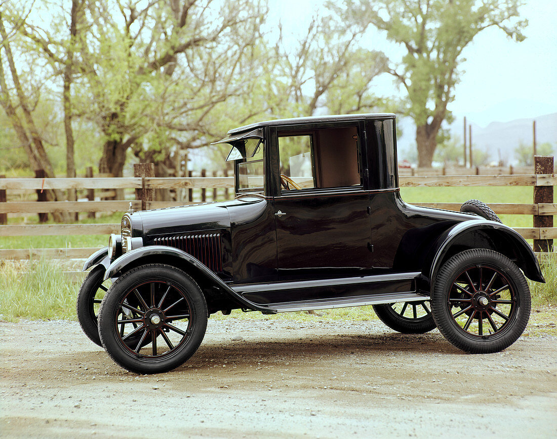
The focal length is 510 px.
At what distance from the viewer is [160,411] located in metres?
3.18

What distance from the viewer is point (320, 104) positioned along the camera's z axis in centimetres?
2577

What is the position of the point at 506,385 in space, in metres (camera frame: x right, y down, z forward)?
(1.60, 1.17, 3.58)

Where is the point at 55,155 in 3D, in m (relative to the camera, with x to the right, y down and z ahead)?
(-16.86, -4.89, 38.56)

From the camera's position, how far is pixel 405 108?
121ft

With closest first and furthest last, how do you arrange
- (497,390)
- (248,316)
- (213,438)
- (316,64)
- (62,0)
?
1. (213,438)
2. (497,390)
3. (248,316)
4. (62,0)
5. (316,64)

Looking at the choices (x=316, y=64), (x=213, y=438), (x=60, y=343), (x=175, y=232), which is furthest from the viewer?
(x=316, y=64)

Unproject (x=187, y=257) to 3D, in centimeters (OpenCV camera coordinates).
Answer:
(-70, 30, 395)

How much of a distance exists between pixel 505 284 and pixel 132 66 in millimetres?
15488

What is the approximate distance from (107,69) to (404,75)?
2654 cm

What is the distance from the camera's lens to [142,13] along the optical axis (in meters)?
18.4

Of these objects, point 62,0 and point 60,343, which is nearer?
point 60,343

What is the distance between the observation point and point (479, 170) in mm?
29703

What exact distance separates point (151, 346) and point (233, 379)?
4.89ft

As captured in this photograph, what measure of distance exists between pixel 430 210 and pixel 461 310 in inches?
35.8

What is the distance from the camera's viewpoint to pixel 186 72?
18469 mm

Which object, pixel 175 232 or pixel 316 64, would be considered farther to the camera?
pixel 316 64

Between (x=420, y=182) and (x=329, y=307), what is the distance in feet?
13.0

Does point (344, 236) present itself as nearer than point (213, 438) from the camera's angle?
No

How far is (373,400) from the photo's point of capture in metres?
3.33

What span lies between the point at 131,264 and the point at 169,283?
1.16 ft

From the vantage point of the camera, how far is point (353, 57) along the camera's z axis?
24.9 metres

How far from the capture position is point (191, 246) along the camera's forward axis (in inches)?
165
